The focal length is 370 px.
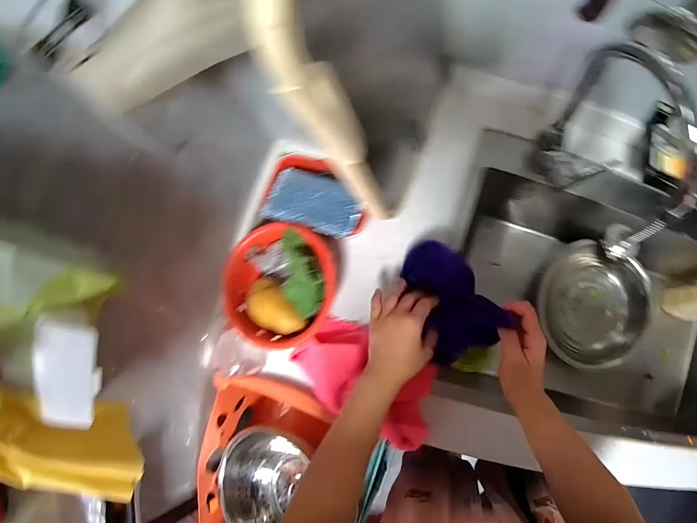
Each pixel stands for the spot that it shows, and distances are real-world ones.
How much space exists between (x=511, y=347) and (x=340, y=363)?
256mm

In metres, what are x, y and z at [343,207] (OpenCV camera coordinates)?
(-0.009, -0.080, 0.550)

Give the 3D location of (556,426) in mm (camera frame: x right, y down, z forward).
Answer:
(212, 178, 317)

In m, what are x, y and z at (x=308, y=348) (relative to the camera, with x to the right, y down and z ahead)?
(-0.062, 0.130, 0.546)

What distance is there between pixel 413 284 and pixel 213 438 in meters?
0.471

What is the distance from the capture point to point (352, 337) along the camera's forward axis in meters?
0.532

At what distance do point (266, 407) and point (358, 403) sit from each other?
0.392 m

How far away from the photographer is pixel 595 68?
297 mm

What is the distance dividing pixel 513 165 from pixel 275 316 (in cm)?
45.2

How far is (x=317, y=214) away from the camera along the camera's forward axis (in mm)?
548

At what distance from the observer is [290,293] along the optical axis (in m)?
0.543

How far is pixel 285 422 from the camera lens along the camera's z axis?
0.691m

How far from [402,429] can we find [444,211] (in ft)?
1.141

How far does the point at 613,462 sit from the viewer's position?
41.7 centimetres

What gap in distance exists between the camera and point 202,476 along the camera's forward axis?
0.584m

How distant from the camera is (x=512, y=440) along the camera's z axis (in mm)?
488

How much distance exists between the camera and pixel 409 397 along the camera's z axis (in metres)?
0.499
